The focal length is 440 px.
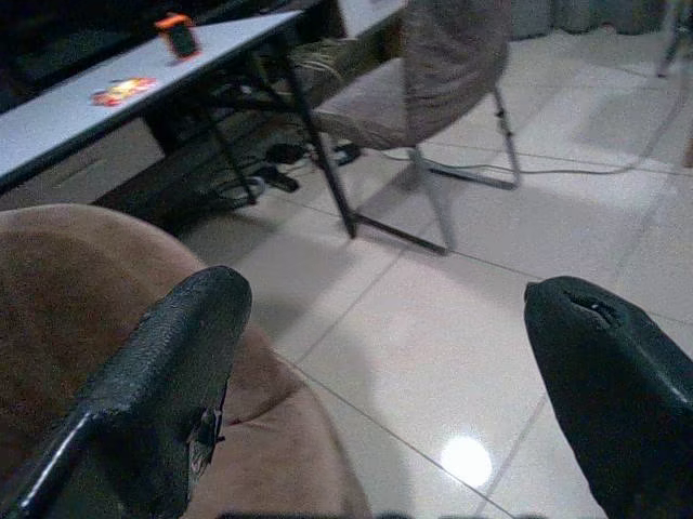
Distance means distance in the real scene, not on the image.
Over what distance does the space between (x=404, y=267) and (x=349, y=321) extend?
0.775 ft

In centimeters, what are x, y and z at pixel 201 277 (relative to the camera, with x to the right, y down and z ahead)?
(-3.1, 0.4, 9.2)

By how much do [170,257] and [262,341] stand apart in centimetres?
16.1

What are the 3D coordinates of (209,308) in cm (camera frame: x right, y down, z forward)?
(-2.6, 0.9, 8.1)

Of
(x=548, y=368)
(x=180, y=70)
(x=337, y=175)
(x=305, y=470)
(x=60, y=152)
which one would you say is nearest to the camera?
(x=548, y=368)

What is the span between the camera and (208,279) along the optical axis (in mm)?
91

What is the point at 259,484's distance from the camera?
549mm

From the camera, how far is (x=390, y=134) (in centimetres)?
110.1

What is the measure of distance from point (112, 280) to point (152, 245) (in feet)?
0.218

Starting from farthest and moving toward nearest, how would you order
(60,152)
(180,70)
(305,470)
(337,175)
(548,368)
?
1. (337,175)
2. (180,70)
3. (60,152)
4. (305,470)
5. (548,368)

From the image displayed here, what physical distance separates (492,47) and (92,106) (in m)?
0.902

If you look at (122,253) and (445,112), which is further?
(445,112)

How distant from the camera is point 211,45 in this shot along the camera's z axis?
1.043m

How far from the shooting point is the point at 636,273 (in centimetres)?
105.3

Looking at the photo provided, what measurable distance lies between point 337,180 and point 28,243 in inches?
34.59

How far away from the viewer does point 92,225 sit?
1.971 ft

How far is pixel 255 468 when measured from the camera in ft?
1.868

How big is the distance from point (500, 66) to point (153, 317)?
4.037 ft

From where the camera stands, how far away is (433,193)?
3.838 feet

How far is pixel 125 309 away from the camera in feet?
1.842

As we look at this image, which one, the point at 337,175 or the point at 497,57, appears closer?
the point at 497,57

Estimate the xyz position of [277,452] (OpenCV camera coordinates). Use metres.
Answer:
(-0.096, 0.258, 0.585)

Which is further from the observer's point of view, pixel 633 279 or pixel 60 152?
pixel 633 279
